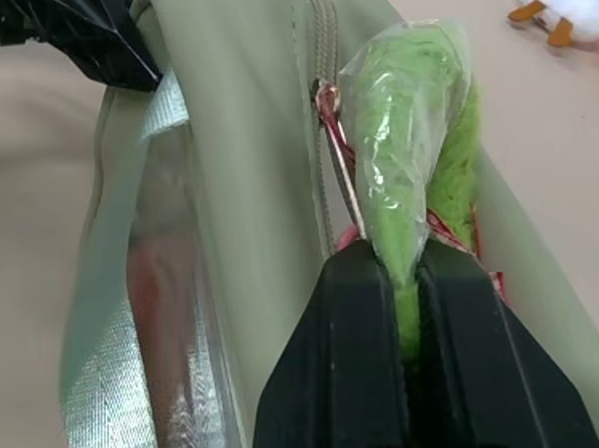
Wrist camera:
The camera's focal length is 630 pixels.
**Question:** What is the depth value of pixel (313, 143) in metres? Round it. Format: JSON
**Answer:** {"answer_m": 0.13}

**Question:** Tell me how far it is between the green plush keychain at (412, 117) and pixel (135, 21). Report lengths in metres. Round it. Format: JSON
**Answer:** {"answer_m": 0.13}

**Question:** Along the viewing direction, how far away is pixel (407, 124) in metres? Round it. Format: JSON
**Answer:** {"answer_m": 0.10}

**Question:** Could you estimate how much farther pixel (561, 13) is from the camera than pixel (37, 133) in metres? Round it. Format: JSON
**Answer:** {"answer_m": 0.23}

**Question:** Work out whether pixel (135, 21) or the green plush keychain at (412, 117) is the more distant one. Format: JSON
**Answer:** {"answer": "pixel (135, 21)"}

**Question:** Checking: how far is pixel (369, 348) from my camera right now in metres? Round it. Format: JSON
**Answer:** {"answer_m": 0.07}

